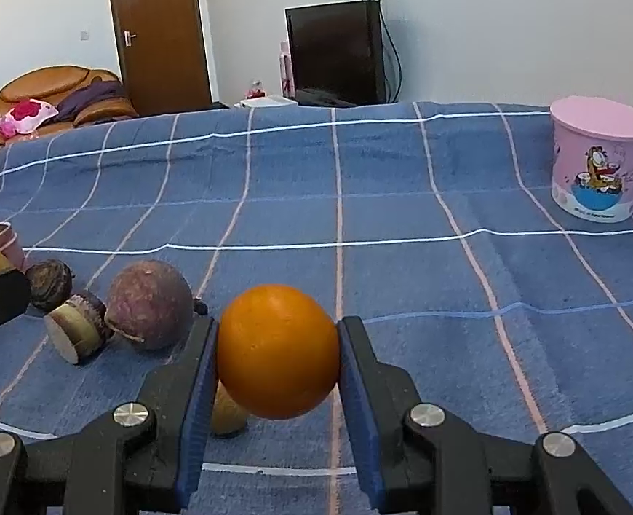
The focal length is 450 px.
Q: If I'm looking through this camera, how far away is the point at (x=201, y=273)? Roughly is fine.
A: 12 inches.
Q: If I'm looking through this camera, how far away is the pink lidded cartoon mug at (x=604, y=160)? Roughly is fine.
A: 12 inches.
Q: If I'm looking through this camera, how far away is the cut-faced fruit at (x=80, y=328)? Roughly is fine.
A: 8 inches.
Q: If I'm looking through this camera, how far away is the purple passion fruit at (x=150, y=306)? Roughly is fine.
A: 8 inches.
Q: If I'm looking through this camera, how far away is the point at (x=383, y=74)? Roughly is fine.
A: 62 inches.
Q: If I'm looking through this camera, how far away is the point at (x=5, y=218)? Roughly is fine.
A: 16 inches.
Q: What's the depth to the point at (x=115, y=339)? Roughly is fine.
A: 9 inches.
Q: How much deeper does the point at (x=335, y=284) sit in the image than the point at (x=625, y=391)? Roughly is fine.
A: 4 inches.
